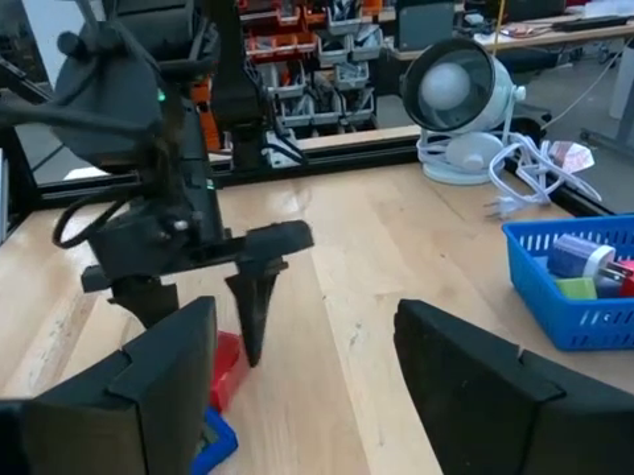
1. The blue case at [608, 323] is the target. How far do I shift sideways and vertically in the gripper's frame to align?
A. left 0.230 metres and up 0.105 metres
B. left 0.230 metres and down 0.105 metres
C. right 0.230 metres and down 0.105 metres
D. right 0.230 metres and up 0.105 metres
C
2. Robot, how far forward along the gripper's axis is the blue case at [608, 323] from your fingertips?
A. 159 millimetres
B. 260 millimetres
A
